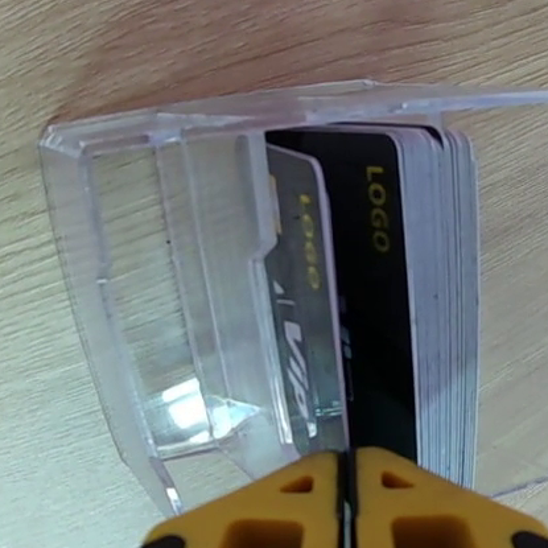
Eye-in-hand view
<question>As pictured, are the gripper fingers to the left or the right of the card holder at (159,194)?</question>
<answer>right</answer>
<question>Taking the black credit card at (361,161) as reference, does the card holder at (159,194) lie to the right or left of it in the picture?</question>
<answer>left</answer>
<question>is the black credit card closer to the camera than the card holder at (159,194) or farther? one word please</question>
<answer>closer</answer>
